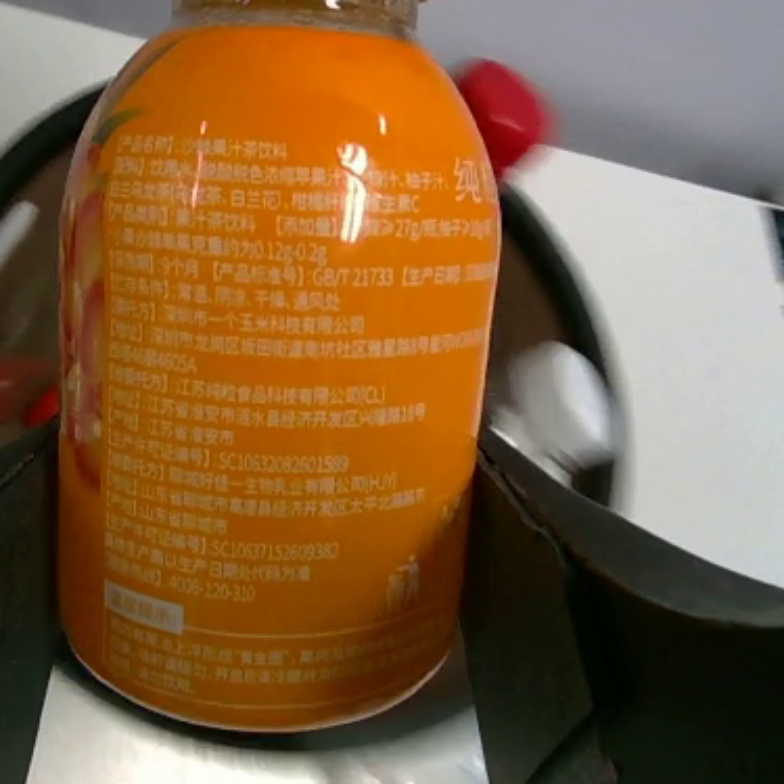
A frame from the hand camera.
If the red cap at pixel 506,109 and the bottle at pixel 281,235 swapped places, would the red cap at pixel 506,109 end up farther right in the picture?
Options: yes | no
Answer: no
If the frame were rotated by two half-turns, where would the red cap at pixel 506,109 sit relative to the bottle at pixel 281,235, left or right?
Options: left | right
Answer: right
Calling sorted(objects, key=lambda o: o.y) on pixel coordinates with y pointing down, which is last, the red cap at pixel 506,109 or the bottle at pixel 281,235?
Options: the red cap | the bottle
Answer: the bottle
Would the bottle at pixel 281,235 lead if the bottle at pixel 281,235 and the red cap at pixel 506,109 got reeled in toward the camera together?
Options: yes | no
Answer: yes
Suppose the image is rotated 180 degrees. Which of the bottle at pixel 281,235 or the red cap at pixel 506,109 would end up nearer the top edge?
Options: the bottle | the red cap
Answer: the bottle
